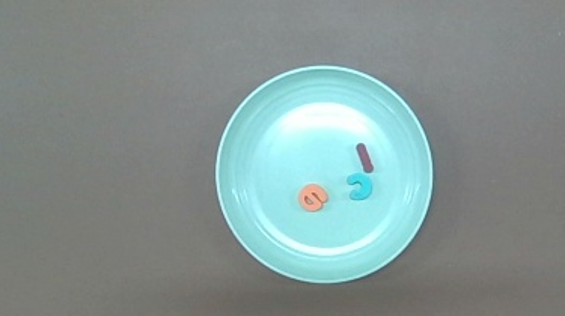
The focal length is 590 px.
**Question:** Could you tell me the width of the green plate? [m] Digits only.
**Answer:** 0.20

